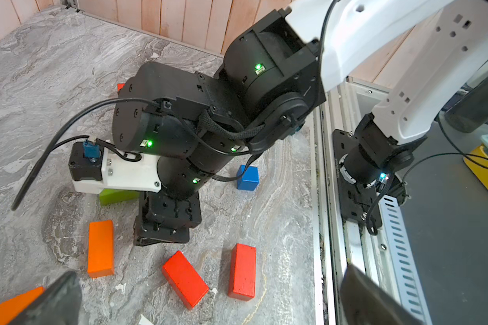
If the hand keeps moving straight where it points, how far until the fingertips are level with the blue cube located at (252, 179)? Roughly is fine.
Answer: ~29 cm
Compute the up-down displacement of the red wooden brick located at (187, 282) from the gripper's pointing axis in the gripper frame. Roughly is fine.
Answer: 22 cm down
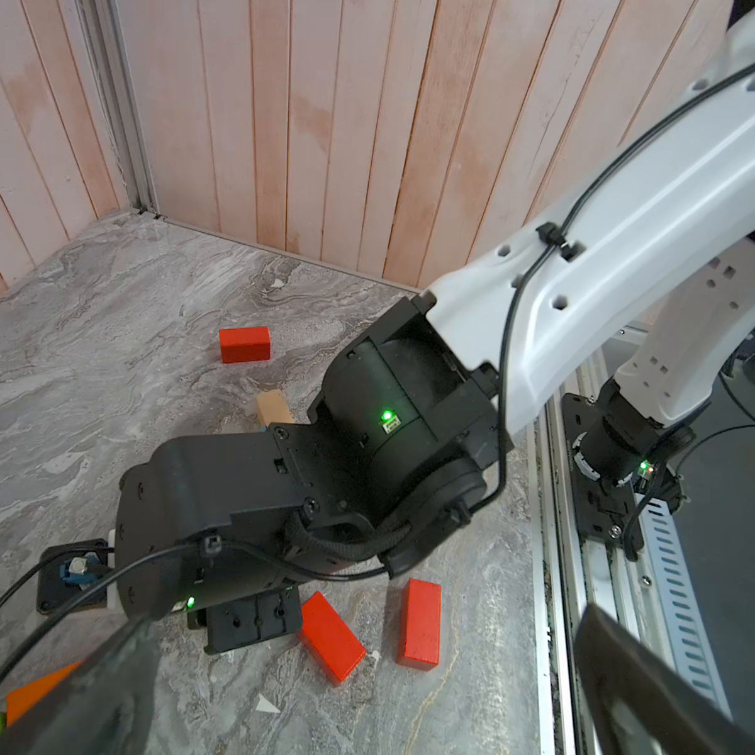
If the hand keeps moving straight where it points, how far until the fingertips are level with the red wooden brick located at (421, 596)? Roughly is fine.
Answer: ~19 cm
